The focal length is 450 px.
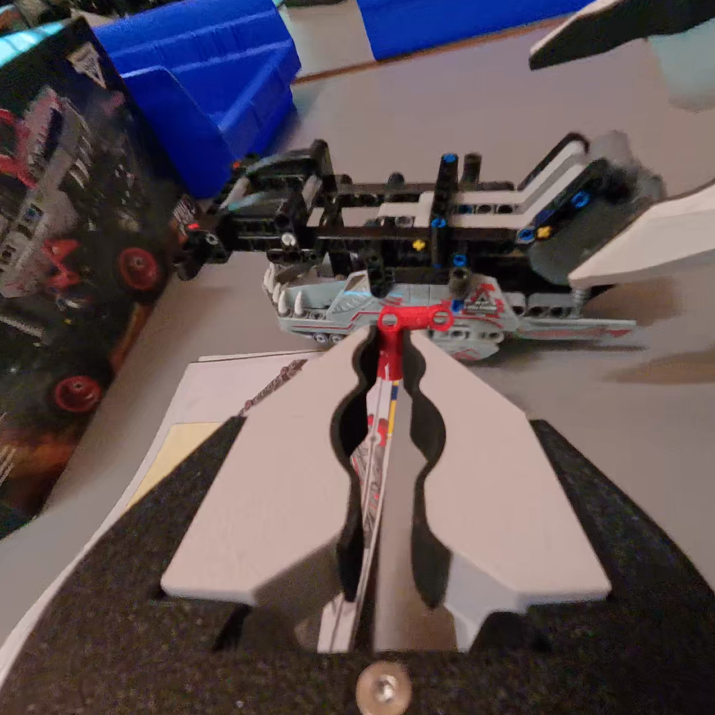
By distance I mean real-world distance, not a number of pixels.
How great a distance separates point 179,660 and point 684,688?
6.1cm

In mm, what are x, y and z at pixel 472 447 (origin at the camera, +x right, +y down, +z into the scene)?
(23, 18, 87)

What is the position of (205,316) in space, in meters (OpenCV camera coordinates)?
(-0.098, -0.025, 0.306)

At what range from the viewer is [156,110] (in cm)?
35.7

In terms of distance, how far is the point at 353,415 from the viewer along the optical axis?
10.2cm

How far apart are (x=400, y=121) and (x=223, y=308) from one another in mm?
246

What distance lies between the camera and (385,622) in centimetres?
15.5

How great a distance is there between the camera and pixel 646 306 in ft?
0.691

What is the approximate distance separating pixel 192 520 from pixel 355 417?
41 mm

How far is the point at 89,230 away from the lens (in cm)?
28.2

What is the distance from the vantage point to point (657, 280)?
0.219 meters

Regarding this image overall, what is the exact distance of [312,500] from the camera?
7.7 cm

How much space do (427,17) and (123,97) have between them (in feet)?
1.132

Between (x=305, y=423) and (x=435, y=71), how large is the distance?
1.617 ft

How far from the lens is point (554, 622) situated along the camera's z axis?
5.7 centimetres

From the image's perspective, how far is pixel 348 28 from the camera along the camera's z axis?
0.660 metres

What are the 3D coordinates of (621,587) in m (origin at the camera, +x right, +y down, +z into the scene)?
(0.038, 0.033, 0.061)
